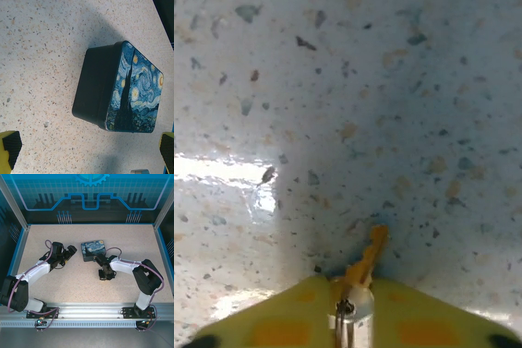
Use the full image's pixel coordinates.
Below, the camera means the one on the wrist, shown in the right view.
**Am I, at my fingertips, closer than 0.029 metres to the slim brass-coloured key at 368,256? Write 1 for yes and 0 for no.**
1

